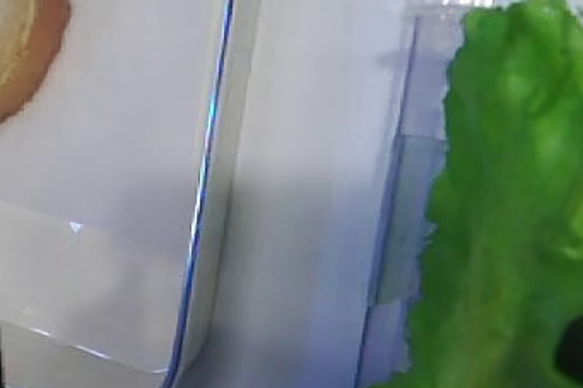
1. Sideways, where's the lettuce compared to the fingertips in centimeters? Use a full sentence.
The left/right displacement of the lettuce relative to the tool tip is 3.9 cm right.
2. Please tell me the depth of the lettuce as seen from the camera. In centimeters, please. Use a full sentence.
From the lens, the lettuce is about 11.2 cm away.
